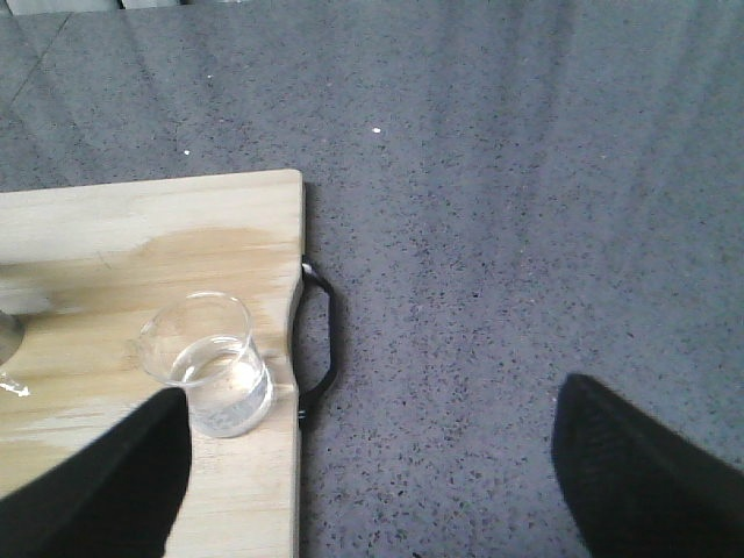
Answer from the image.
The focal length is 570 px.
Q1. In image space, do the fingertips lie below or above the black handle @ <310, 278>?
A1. below

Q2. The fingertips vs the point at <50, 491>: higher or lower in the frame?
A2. higher

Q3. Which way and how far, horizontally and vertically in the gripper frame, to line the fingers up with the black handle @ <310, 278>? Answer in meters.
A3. 0.038 left, 0.059 down

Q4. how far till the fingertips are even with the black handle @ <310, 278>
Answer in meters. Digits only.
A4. 0.227

